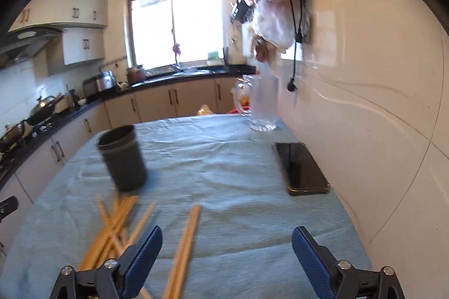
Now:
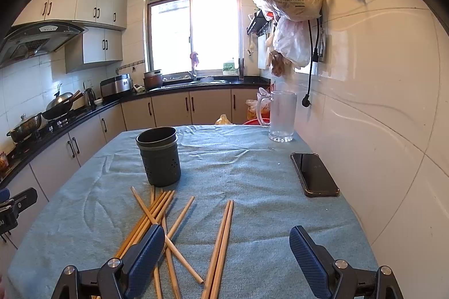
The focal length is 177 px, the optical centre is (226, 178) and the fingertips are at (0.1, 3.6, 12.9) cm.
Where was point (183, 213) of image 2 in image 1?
[144, 221]
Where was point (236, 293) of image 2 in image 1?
out of view
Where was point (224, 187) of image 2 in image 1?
[192, 188]
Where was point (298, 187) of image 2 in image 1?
[279, 184]
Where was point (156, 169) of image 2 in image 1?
[119, 173]
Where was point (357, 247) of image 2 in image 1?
[350, 257]
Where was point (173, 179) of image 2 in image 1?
[138, 182]
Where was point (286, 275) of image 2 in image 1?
[258, 298]
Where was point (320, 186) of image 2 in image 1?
[306, 182]
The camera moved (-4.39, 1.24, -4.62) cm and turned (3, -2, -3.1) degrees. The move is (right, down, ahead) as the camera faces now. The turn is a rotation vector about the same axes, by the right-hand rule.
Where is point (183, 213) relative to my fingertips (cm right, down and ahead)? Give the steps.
Match in image 1: (144, 221)
Lens distortion: too large to triangulate
Depth by eye ~ 26.3 cm
Right of the camera ~ -6.6 cm
Down from the camera ~ 5.4 cm
Offset = (right, down, depth) - fingertips = (-6.6, 5.4, 26.3) - (0.1, 3.6, 12.9) = (-6.7, 1.8, 13.4) cm
If I closed now, would that point be between the fingertips? no
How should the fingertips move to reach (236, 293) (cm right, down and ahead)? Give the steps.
Match in image 1: out of view, so can't triangulate
Depth by eye ~ 17.4 cm
Right of the camera ~ 1.1 cm
Down from the camera ~ 13.4 cm
Offset = (right, down, depth) - fingertips = (1.1, 13.4, 17.4) - (0.1, 3.6, 12.9) = (1.0, 9.8, 4.5) cm
If I closed now, would that point be between the fingertips? no
